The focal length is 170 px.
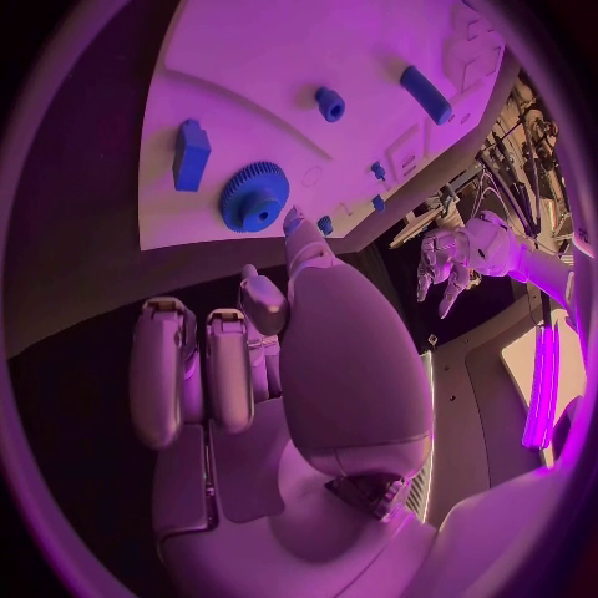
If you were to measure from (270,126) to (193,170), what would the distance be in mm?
56

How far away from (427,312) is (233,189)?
2.906m

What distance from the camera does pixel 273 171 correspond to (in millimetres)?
110

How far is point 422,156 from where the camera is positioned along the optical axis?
7.19 inches

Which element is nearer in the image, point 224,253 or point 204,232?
point 204,232

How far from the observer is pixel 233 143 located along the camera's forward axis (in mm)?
82

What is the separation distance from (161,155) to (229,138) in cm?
4.0

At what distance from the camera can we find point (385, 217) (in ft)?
1.423

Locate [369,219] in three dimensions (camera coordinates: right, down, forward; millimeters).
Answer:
(185, -157, 373)

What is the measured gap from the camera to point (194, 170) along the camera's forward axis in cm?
6.1

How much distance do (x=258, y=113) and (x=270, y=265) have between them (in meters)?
0.250

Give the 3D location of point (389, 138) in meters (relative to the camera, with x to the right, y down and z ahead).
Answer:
(0.106, -0.144, 0.137)

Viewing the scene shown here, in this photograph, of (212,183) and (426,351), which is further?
(426,351)

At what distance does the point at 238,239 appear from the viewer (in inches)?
7.16

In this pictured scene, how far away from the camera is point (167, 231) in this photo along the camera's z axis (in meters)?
0.107

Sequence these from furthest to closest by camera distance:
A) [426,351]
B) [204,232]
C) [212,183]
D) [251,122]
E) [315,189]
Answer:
[426,351]
[315,189]
[204,232]
[212,183]
[251,122]

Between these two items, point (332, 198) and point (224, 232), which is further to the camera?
point (332, 198)

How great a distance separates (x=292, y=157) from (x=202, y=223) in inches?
3.42

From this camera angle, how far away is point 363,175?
0.610 feet

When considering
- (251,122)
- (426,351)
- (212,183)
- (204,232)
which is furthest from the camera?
(426,351)

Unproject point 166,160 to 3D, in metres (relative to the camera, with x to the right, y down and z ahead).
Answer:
(-0.072, -0.063, 0.066)

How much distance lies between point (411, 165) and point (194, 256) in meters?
0.318

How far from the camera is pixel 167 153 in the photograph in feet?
0.207
